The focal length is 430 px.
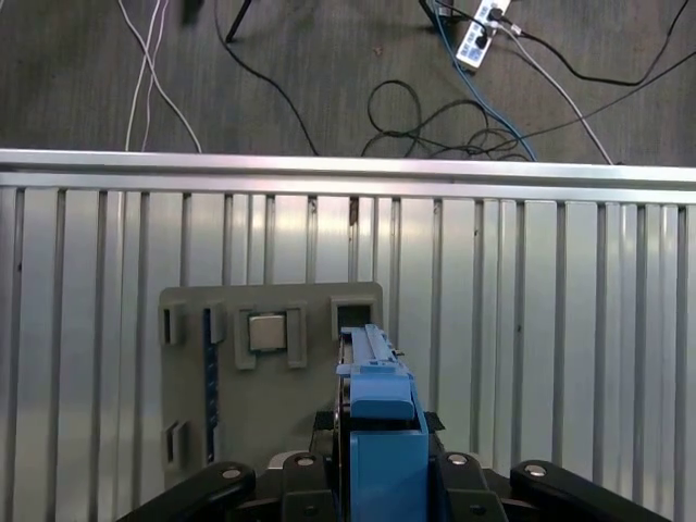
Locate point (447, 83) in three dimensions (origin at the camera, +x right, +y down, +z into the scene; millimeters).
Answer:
(302, -540, 1269)

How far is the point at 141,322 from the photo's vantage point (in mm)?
413

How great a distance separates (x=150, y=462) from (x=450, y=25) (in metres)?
1.323

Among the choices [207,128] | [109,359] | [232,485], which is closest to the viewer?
[232,485]

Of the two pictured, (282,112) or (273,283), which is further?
(282,112)

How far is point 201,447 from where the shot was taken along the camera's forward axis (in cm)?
39.2

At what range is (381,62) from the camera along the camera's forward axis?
1268 mm

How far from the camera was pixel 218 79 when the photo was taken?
4.150 ft

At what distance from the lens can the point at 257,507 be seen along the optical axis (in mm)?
98

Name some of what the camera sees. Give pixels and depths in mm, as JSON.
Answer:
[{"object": "grey holder", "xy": [272, 371], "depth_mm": 400}, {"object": "slatted metal table", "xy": [545, 358], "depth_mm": 412}, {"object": "disk", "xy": [380, 419], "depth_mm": 122}, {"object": "small square silver chip", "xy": [265, 331], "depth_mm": 392}]

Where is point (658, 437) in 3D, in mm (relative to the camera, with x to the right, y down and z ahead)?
(303, 166, 413)

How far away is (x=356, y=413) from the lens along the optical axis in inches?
4.77

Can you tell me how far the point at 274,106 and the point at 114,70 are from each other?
1.599 ft

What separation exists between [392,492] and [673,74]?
1665mm

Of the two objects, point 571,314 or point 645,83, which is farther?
point 645,83

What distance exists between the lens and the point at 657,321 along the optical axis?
0.414 metres

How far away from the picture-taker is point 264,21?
49.84 inches

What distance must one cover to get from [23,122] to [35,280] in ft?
3.807
